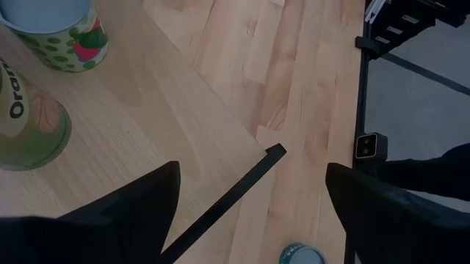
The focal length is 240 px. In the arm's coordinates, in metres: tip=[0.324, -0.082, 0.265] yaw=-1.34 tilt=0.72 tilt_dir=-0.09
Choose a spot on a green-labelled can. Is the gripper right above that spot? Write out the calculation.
Green-labelled can: at (34, 120)
Going straight down, the gripper lands at: (212, 195)
Error right in the image: about -0.126 m
Error up in the image: about 0.039 m
Image right, in the arm's axes = (cos(yaw), sin(yaw)) = (cos(-1.34), sin(-1.34)) = (0.229, -0.973)
Image up, in the arm's axes = (-sin(yaw), cos(yaw)) = (0.973, 0.229)
Move = error right * image right + error up * image up = -0.126 * (0.229, -0.973) + 0.039 * (0.973, 0.229) = (0.009, 0.132) m
Target = tip + move = (0.324, -0.082) + (0.009, 0.132) = (0.333, 0.050) m
Distance to move = sqrt(0.009^2 + 0.132^2) = 0.132 m
Lined up (within 0.02 m)? 0.132 >= 0.02, so no
